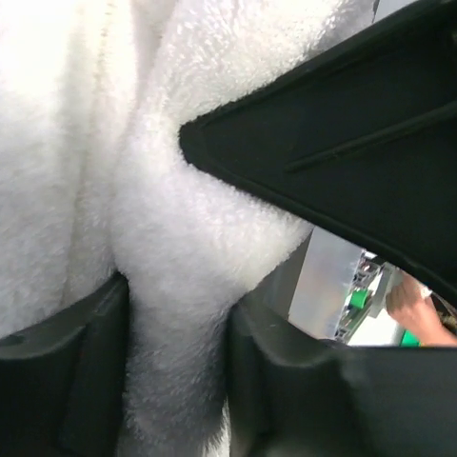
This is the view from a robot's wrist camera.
the white terry towel at (19, 99) lateral offset relative to the gripper ... left: 1.6 inches
the white terry towel at (19, 99) depth along approach from the fingertips ... 0.4 inches
